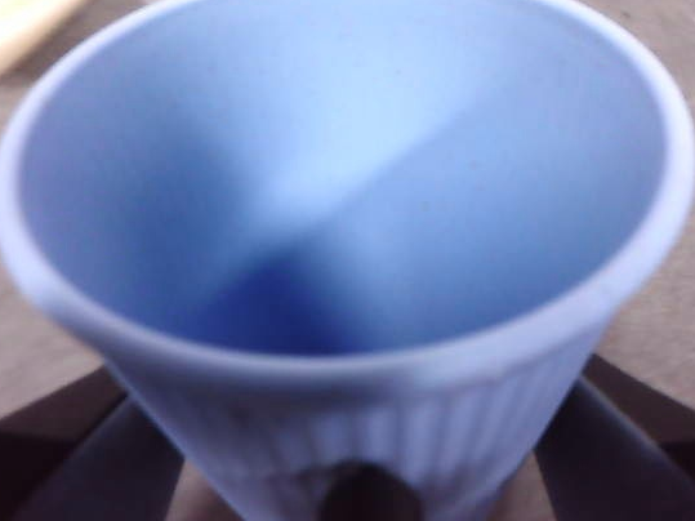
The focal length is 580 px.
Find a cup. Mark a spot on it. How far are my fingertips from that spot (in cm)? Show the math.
Where the fingertips would meet: at (361, 321), depth ≈ 13.4 cm
Cup: at (344, 208), depth ≈ 12.7 cm
Forward = object depth - fingertip depth = 12.7 - 13.4 = -0.7 cm
Right of the fingertips ≈ -0.4 cm
Down from the fingertips ≈ -2.6 cm
Straight-line distance = √(forward² + right² + down²) = √((-0.7)² + (-0.4)² + (-2.6)²) = 2.7 cm
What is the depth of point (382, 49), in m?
0.109
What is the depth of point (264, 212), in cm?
12.1
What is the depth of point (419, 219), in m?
0.125
